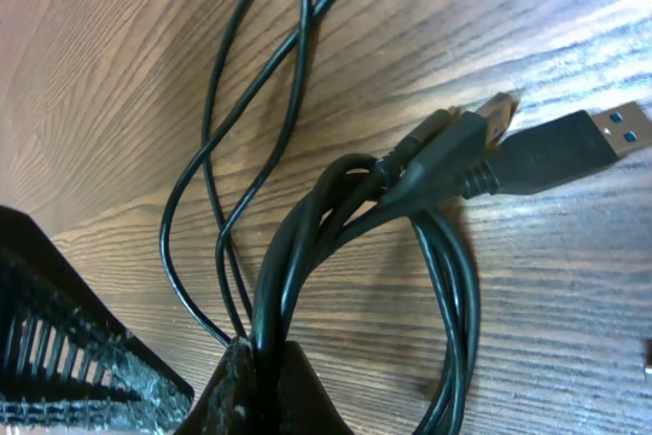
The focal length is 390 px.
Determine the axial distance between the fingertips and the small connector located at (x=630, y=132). It's 3.0 cm.
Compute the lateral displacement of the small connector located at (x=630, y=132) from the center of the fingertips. Probably 9.2 cm right.
